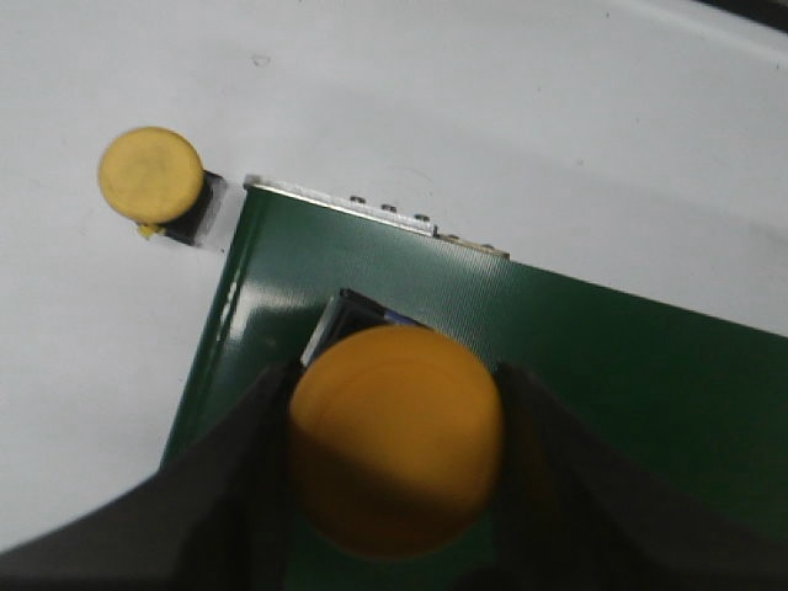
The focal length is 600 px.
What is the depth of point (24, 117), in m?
0.295
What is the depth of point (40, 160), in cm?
29.4
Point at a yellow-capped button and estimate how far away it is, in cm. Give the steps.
Pixel: (152, 175)
Edge pixels: (115, 140), (187, 211)
Size in the image = sqrt((187 - 115)^2 + (211 - 140)^2) = 101 px
True size: about 3.7 cm
Distance = focal length * true size / size in the image = 600 * 3.7 / 101 = 22.0 cm
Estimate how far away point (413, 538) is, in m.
0.105
